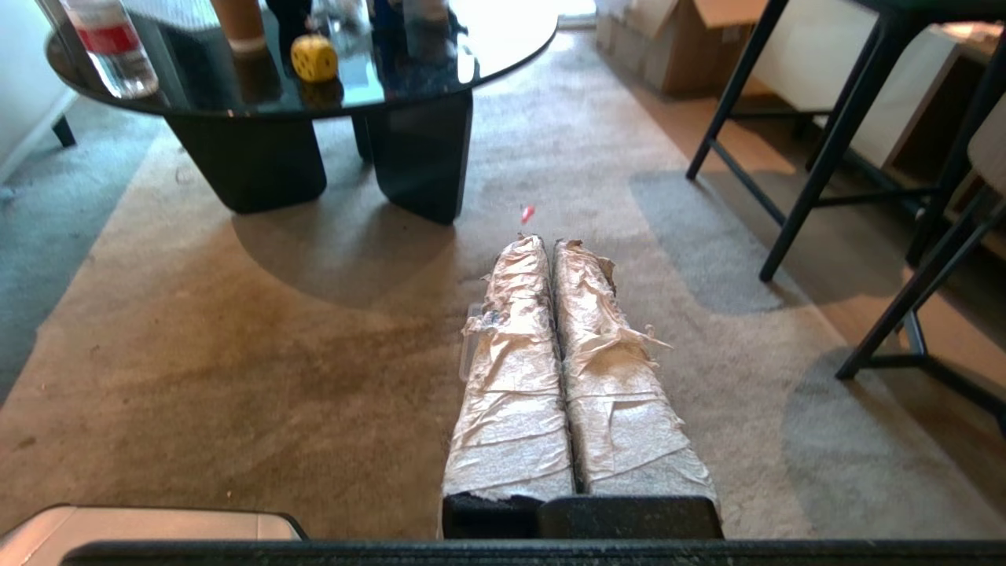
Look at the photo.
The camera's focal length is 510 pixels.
Query: Hey, how wide's the yellow die at 312,53? Answer in metres.
Result: The yellow die at 312,53 is roughly 0.064 m across.
Query: Tell me the distance between the camera and the yellow die at 312,53. Answer in metres.
Result: The yellow die at 312,53 sits 0.743 m from the camera.
